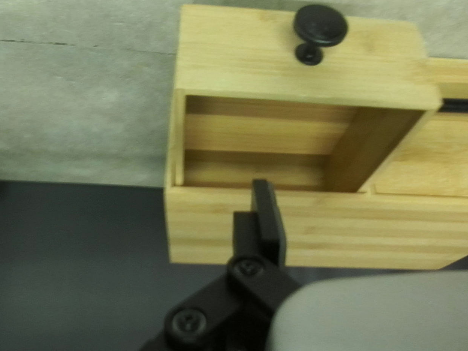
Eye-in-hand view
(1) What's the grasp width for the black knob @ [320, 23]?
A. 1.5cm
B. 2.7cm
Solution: B
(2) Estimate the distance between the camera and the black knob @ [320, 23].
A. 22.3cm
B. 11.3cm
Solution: A
